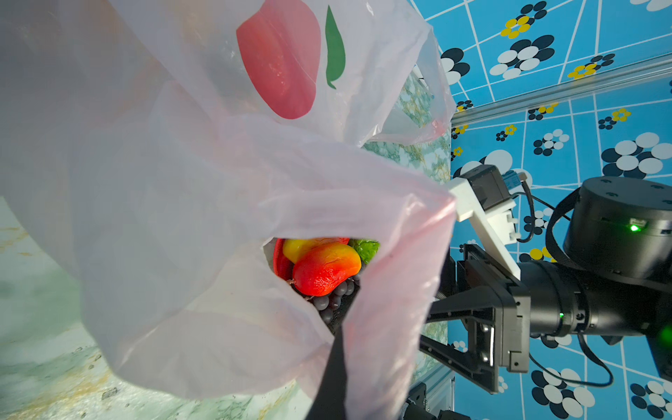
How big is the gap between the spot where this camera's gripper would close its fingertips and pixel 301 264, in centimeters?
16.8

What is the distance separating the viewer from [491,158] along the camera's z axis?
0.78 m

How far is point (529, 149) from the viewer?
714 mm

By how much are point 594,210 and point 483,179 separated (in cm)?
7.8

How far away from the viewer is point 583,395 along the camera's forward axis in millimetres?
555

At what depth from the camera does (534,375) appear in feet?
2.03

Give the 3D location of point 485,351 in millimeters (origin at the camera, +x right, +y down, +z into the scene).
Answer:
(100, 104, 170)

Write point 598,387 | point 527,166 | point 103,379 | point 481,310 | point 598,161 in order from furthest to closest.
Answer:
point 527,166, point 598,161, point 598,387, point 103,379, point 481,310

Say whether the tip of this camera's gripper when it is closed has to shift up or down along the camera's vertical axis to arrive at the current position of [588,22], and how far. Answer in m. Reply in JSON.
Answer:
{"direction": "up", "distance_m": 0.392}

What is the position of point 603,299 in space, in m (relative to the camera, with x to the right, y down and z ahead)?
(0.202, 0.076, 0.186)

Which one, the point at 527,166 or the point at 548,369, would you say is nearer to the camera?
the point at 548,369

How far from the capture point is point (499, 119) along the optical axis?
782 mm

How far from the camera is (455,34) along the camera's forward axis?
54.6 cm

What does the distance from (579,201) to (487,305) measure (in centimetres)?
11.2

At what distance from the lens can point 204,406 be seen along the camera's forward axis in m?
0.24

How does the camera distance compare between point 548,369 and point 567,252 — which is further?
point 548,369

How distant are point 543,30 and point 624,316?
0.59m

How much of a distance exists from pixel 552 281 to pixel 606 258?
1.54 inches

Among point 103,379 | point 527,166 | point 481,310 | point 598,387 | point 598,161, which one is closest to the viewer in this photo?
point 481,310

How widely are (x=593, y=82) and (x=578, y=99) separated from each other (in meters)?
0.05

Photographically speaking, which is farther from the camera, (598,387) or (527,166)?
(527,166)

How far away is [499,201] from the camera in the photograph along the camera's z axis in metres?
0.19

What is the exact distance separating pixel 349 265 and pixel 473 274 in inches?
4.92

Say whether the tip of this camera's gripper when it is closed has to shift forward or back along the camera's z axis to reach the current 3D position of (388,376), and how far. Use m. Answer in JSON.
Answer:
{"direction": "back", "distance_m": 0.027}

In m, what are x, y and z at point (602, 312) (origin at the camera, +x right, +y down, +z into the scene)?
(0.201, 0.085, 0.184)

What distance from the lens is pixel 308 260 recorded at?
10.05 inches

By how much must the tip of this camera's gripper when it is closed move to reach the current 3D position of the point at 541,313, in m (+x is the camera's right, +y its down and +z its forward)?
(0.156, 0.037, 0.094)
